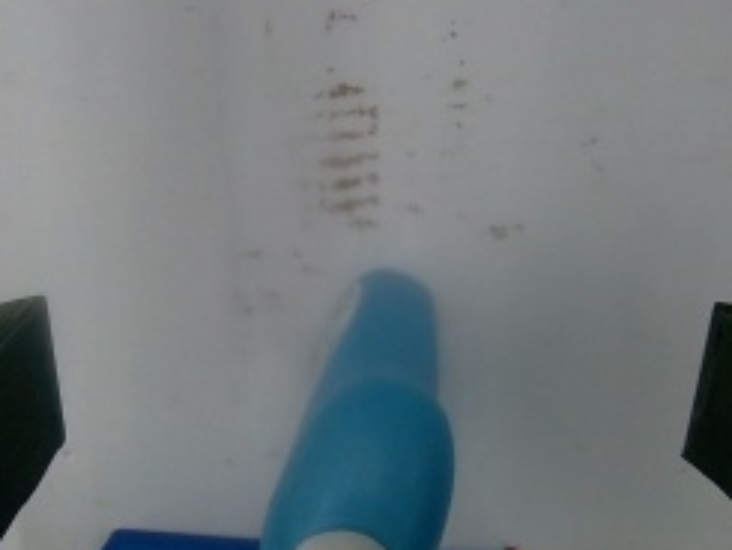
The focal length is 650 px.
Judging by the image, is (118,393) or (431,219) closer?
(431,219)

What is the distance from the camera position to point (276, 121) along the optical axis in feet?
1.049

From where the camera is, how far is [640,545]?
375 mm

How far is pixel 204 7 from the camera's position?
0.307 metres

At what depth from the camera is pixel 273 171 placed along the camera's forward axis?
1.071 feet

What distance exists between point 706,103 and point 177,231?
26.2 centimetres

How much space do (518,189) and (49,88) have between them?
244 millimetres

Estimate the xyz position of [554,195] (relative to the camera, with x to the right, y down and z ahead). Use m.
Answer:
(0.090, -0.038, 0.324)

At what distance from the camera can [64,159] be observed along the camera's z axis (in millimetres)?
329

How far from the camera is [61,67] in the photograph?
316 millimetres

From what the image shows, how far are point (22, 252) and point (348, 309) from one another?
0.605 ft

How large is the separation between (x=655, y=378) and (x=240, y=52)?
26.7cm

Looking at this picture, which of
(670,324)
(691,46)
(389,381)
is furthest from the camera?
(670,324)

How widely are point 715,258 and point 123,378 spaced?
0.317m

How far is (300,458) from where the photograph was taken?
201 mm

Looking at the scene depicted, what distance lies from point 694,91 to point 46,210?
0.328 metres

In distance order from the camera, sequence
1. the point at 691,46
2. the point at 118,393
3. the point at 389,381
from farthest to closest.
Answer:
the point at 118,393 > the point at 691,46 > the point at 389,381

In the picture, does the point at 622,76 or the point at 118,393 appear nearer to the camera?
the point at 622,76

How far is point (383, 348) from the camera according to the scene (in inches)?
10.01

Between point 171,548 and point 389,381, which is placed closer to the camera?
point 389,381

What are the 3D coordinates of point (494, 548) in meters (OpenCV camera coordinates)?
(0.073, 0.157, 0.380)

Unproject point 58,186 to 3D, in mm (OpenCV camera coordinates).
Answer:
(-166, -48, 333)

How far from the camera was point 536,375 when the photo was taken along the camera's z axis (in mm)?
349
